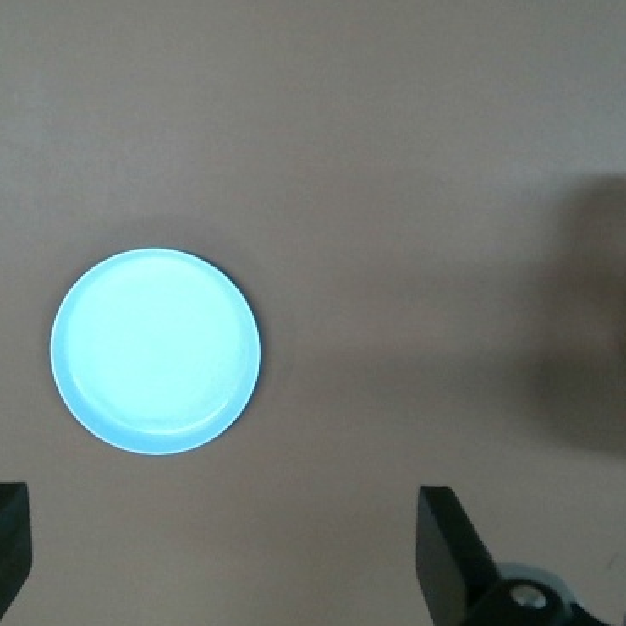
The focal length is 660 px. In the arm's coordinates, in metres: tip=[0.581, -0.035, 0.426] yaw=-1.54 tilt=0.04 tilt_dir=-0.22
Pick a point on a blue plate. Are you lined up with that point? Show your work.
Blue plate: pixel (154, 334)
Where the gripper would land: (249, 320)
Error right in the image ≈ -0.086 m
Error up in the image ≈ -0.013 m
Image right, in the arm's axes = (cos(yaw), sin(yaw)) = (cos(-1.54), sin(-1.54)) = (0.031, -1.000)
Image up, in the arm's axes = (-sin(yaw), cos(yaw)) = (1.000, 0.031)
Move = error right × image right + error up × image up = -0.086 × (0.031, -1.000) + (-0.013) × (1.000, 0.031) = (-0.016, 0.086) m
New position = tip + move = (0.581, -0.035) + (-0.016, 0.086) = (0.565, 0.051) m
Distance to move = √((-0.016)² + 0.086²) = 0.087 m
Lined up (within 0.02 m)? 0.087 ≥ 0.02, so no
